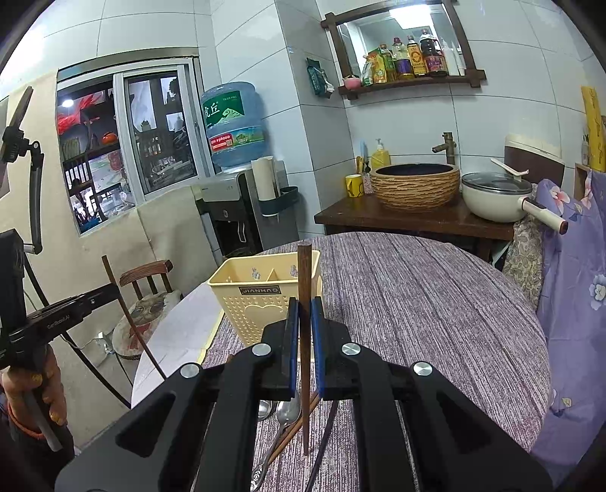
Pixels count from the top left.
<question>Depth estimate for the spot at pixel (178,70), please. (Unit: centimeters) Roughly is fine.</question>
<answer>84 centimeters</answer>
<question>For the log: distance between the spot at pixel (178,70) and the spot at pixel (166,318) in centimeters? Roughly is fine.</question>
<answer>120 centimeters</answer>
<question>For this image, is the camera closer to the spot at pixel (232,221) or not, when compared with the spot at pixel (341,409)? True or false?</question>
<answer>false</answer>
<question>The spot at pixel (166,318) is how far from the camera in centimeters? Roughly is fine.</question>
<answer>47 centimeters</answer>
